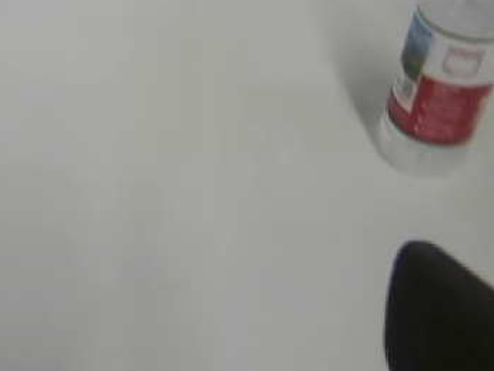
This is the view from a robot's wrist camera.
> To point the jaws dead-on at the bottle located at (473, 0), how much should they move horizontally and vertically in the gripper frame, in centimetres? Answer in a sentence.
It's 18.7 centimeters right and 3.5 centimeters down in the gripper's frame.
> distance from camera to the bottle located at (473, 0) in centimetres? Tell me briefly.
I'd estimate 42.8 centimeters.
